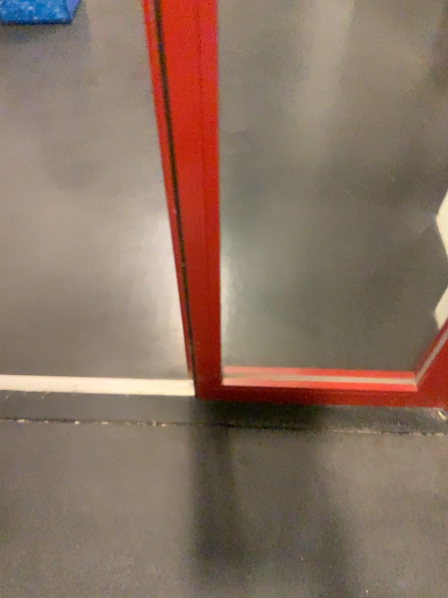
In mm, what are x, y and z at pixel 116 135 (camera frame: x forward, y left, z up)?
(2025, 428, 633)

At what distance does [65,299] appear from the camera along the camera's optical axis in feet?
4.99

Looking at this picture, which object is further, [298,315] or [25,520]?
[298,315]

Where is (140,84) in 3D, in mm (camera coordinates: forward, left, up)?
(2252, 372, 934)

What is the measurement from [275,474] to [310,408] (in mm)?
191

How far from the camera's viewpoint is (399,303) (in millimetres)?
1521

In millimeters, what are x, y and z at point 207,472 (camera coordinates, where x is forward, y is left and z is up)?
(1210, 37, -431)

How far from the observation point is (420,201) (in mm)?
1812

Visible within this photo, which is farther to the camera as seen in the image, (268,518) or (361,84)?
(361,84)

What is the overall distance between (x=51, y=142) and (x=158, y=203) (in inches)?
22.8

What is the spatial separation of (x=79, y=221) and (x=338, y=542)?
4.10 feet

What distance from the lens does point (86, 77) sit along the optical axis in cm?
229

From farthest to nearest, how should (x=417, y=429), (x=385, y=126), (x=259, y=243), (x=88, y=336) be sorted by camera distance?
1. (x=385, y=126)
2. (x=259, y=243)
3. (x=88, y=336)
4. (x=417, y=429)

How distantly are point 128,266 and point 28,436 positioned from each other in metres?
0.59

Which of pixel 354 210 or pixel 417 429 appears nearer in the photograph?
pixel 417 429

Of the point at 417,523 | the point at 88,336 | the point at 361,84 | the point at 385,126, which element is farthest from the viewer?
the point at 361,84

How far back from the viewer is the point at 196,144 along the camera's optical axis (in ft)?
2.19

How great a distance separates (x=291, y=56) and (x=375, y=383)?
1.82m

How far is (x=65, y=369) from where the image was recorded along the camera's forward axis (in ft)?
4.51

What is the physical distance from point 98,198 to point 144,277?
42cm

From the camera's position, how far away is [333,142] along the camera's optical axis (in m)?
2.02

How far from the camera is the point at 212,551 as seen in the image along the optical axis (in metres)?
1.10

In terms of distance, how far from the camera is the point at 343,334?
4.75 ft
